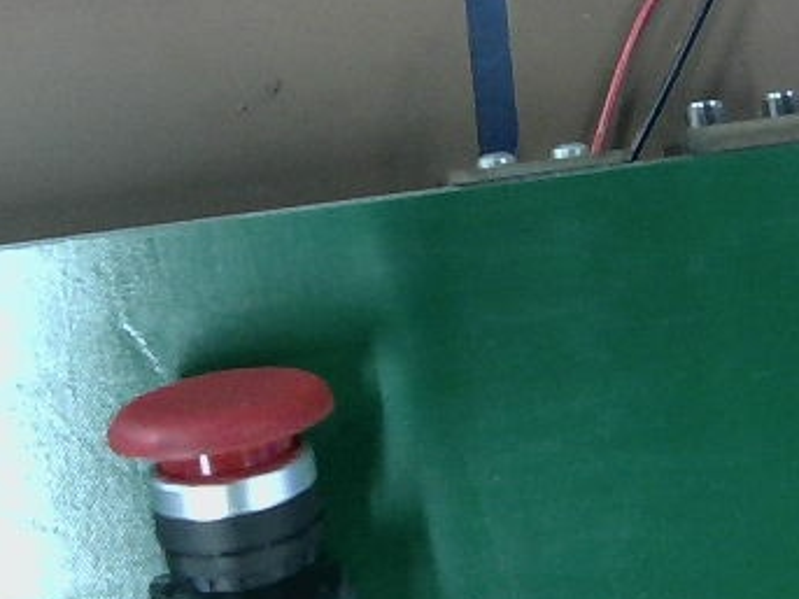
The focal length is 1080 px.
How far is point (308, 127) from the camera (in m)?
0.274
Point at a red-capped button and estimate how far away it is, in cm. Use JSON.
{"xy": [229, 425], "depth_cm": 18.8}
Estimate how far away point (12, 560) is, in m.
0.211
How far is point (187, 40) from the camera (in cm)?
27.5
